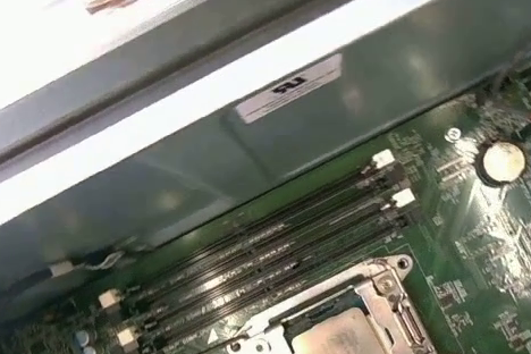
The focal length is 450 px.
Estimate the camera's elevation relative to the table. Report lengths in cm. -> 24.6 cm
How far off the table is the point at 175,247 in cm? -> 2.0 cm
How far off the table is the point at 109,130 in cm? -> 16.8 cm
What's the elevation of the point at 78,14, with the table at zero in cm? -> 0.0 cm
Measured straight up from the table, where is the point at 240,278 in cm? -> 2.0 cm
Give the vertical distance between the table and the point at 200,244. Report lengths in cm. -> 2.1 cm
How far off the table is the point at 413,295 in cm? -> 1.6 cm
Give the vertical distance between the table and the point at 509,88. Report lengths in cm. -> 1.8 cm
